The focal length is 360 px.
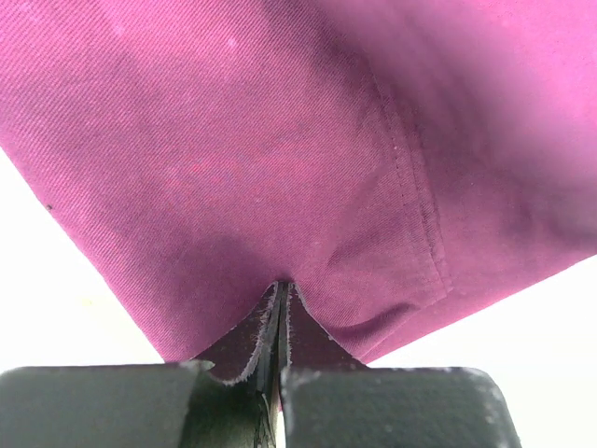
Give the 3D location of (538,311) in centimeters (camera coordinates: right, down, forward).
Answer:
(13.0, 4.7, 19.9)

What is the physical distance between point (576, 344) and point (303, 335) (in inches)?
8.40

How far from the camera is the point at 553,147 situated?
0.143 m

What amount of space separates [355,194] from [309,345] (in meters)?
0.066

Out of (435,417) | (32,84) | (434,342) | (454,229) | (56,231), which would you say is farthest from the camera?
(434,342)

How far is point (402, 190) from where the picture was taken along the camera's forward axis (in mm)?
138

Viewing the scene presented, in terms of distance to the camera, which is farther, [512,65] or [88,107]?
[512,65]

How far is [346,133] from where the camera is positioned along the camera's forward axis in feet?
0.401

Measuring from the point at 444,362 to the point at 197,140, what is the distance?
16.6 centimetres

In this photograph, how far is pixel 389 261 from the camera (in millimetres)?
149

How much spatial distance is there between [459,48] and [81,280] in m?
0.154

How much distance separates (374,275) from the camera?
15.1cm

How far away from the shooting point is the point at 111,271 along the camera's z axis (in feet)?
0.383

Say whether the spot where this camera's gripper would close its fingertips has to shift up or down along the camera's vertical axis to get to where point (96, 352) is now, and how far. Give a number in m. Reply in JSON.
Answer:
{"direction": "down", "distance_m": 0.024}

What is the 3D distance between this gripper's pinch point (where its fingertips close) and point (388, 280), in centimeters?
4.4

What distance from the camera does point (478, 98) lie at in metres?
0.128

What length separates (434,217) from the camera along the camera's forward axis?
0.146 m

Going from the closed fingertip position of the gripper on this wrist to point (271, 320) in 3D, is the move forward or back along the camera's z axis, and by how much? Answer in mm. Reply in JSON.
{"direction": "back", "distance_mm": 46}

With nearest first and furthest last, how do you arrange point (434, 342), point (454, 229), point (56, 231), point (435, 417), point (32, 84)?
point (435, 417) < point (32, 84) < point (56, 231) < point (454, 229) < point (434, 342)

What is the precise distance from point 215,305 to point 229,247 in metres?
0.023

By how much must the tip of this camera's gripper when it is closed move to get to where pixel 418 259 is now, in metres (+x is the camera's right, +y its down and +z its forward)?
(0.055, -0.011, 0.003)

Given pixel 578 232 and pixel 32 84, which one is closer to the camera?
pixel 32 84

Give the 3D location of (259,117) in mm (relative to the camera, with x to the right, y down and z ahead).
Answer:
(-14, -35, 114)

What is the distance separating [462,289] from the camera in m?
0.166

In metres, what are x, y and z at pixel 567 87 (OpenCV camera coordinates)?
(0.096, -0.051, 0.132)

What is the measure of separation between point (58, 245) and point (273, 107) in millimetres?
88
